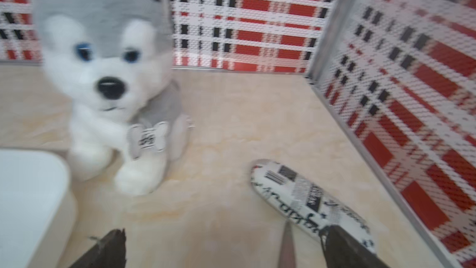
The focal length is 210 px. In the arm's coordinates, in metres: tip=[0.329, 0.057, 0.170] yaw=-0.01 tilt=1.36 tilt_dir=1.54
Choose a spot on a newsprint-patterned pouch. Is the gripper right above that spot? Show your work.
Newsprint-patterned pouch: at (309, 201)
Where the gripper would land: below the picture
Error right in the picture ≈ 0.114 m
Error up in the picture ≈ 0.101 m
Picture right, in the arm's axes = (cos(yaw), sin(yaw)) = (cos(-0.01), sin(-0.01)) = (1.000, -0.010)
Picture up, in the arm's axes = (-sin(yaw), cos(yaw)) = (0.010, 1.000)
Move = error right × picture right + error up × picture up = 0.114 × (1.000, -0.010) + 0.101 × (0.010, 1.000) = (0.115, 0.100) m
Goal = tip + move = (0.329, 0.057) + (0.115, 0.100) = (0.444, 0.157) m
Distance to move = √(0.115² + 0.100²) = 0.152 m
Lined up (within 0.02 m)? 0.152 ≥ 0.02, so no
